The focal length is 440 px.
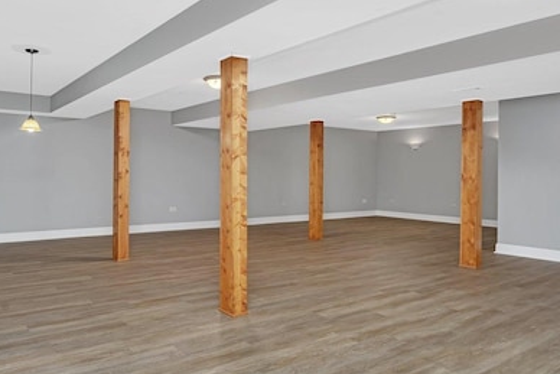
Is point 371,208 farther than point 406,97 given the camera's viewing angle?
Yes

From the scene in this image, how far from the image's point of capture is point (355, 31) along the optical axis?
4.01 meters

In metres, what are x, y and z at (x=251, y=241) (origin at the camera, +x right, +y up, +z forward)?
(-0.56, -1.03, 8.36)

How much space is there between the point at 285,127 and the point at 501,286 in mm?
7183

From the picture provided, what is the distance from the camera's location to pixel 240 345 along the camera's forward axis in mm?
3331

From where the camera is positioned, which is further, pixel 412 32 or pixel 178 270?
pixel 178 270

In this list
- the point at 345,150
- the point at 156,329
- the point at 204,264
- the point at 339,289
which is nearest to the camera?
the point at 156,329

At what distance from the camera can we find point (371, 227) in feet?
35.6

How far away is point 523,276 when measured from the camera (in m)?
6.00

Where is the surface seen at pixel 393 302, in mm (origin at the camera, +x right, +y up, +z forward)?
(1115, -1159, 4653)

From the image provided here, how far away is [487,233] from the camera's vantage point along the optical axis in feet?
33.2

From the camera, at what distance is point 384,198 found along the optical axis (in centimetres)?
1375

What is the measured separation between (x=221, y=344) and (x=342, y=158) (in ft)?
33.1

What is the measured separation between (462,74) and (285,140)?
699cm

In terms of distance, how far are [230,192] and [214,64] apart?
1.27 m

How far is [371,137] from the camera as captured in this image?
1378 centimetres

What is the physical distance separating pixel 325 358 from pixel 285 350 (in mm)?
303

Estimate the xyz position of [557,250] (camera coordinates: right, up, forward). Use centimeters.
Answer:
(402, -92, 707)

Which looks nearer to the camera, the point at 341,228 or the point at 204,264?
the point at 204,264

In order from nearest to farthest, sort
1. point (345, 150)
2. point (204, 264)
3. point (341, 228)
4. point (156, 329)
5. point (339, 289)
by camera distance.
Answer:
point (156, 329), point (339, 289), point (204, 264), point (341, 228), point (345, 150)

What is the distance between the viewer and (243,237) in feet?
13.3

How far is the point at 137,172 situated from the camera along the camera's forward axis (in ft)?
29.9

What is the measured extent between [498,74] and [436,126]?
7766 mm
